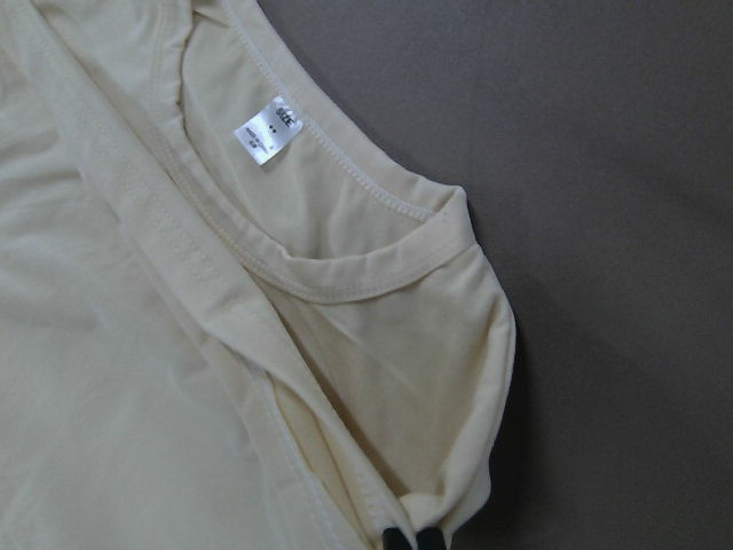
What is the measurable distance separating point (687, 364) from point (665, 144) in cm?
7.3

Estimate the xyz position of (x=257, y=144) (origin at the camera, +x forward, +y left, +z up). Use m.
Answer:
(0.228, 0.048, 0.055)

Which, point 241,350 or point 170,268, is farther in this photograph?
point 170,268

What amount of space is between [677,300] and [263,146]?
0.168m

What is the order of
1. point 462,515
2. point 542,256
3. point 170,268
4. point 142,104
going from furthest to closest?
point 142,104, point 170,268, point 542,256, point 462,515

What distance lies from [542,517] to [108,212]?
0.757 ft

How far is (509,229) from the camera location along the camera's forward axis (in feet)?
0.633

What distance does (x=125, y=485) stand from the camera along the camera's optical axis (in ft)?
0.794

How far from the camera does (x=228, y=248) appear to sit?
0.233 meters

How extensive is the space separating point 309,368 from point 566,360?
98 mm

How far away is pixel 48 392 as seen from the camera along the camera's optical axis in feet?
0.869

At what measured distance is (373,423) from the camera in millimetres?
203

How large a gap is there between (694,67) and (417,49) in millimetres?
97

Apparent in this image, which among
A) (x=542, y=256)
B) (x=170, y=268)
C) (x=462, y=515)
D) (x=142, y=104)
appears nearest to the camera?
(x=462, y=515)

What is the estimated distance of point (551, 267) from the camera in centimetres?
18.7

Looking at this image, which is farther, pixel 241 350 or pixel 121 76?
pixel 121 76

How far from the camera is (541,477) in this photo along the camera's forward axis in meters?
0.184

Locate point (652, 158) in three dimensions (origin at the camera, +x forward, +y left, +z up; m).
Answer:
(0.179, -0.096, 0.039)

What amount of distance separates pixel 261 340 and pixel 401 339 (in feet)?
0.176

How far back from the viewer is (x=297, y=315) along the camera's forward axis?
218mm

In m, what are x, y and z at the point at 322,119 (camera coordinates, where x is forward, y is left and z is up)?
(0.219, 0.019, 0.063)

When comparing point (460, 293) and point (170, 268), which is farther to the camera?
point (170, 268)

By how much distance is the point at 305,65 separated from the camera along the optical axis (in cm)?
22.5
